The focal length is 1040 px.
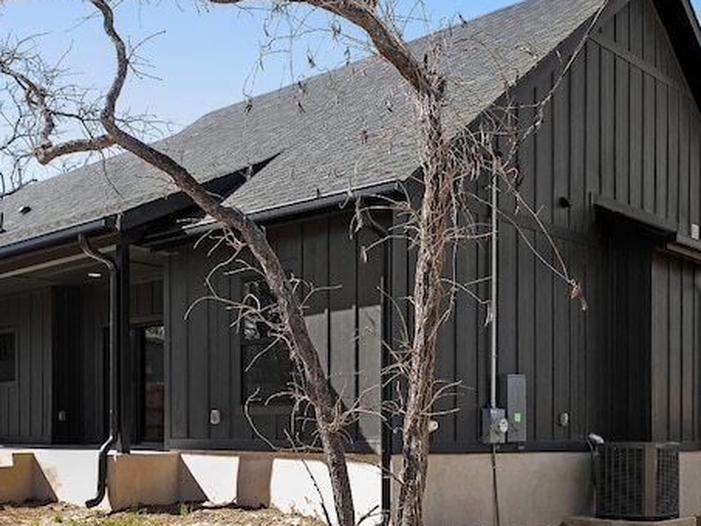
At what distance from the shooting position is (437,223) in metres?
4.85

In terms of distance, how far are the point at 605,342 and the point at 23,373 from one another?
8761mm

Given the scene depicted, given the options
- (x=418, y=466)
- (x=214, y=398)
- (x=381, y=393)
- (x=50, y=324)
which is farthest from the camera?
(x=50, y=324)

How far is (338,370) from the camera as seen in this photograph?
8856 millimetres

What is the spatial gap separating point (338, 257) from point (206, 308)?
6.28 feet

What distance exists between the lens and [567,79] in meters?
10.6

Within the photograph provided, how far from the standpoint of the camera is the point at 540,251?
1012cm

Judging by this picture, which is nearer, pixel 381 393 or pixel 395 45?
pixel 395 45

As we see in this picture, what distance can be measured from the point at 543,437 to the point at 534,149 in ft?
9.01

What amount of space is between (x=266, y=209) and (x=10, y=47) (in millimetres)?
3184

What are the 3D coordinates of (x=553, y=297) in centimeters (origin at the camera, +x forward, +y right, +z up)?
(1011, 196, -34)

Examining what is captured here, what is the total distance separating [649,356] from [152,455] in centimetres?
506

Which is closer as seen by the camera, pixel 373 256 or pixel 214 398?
pixel 373 256

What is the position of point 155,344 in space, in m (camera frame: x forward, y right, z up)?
(13.66, -2.56, -1.06)

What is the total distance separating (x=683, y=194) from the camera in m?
12.7

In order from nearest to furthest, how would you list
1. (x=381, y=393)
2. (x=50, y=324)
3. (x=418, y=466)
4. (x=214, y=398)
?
(x=418, y=466) < (x=381, y=393) < (x=214, y=398) < (x=50, y=324)

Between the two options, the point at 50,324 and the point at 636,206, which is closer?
the point at 636,206

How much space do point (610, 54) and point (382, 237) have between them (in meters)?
4.44

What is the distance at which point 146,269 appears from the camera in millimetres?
12848

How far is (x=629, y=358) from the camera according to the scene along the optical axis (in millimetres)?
10724

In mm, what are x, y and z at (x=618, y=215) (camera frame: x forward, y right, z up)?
(10700, 2739, 483)

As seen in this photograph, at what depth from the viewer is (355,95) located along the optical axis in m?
12.1

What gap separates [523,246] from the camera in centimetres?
977
